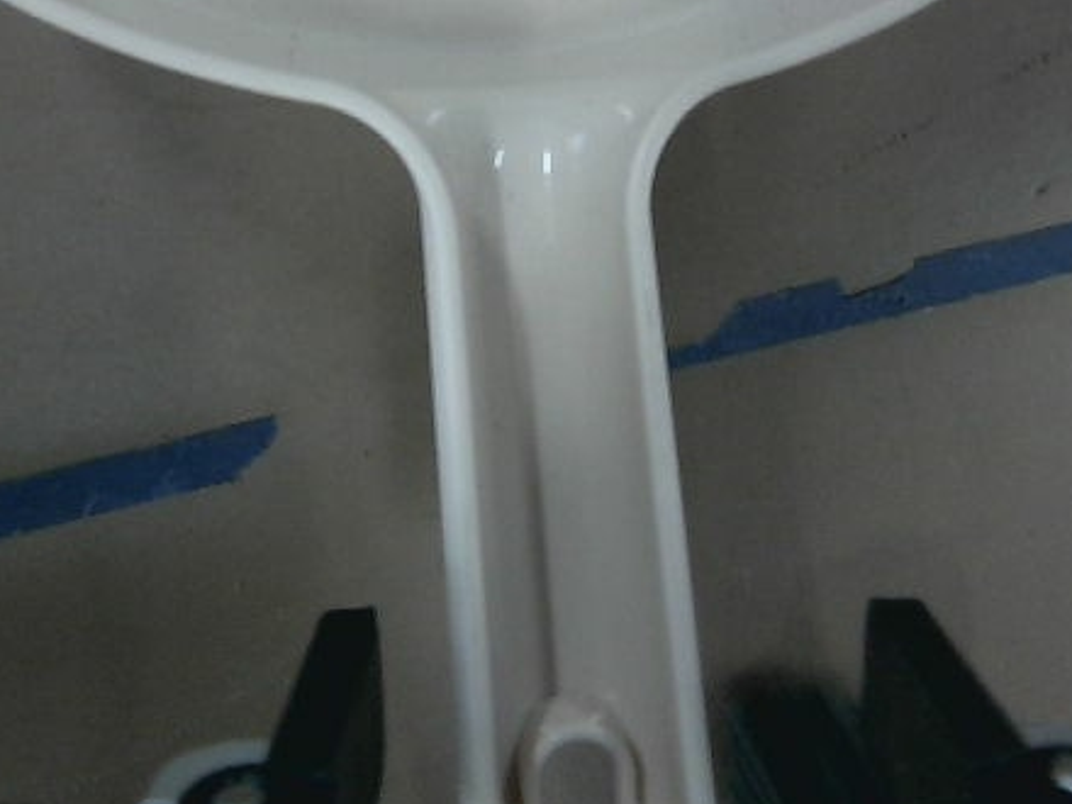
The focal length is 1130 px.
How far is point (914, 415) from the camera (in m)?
0.222
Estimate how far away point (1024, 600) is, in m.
0.227
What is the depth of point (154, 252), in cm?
20.3
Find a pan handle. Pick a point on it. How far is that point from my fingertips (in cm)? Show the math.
Where the fingertips would meet: pixel (618, 660), depth ≈ 16.0 cm
Pan handle: pixel (564, 529), depth ≈ 14.1 cm
Forward = object depth − fingertip depth = 14.1 − 16.0 = -1.9 cm
Right of the fingertips ≈ -0.8 cm
Down from the fingertips ≈ -2.3 cm
Straight-line distance = √(forward² + right² + down²) = √((-1.9)² + (-0.8)² + (-2.3)²) = 3.1 cm
